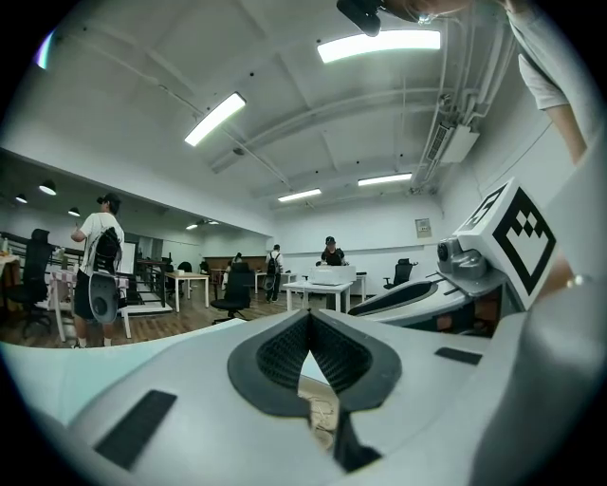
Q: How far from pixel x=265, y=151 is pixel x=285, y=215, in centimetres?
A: 250.6 cm.
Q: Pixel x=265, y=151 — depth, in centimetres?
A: 276.9 cm.
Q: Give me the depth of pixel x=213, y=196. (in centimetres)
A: 308.0 cm.
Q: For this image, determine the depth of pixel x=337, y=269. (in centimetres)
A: 180.7 cm.
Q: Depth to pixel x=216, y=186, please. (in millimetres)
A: 3136 mm.
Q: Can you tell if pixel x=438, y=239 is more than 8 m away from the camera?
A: No.
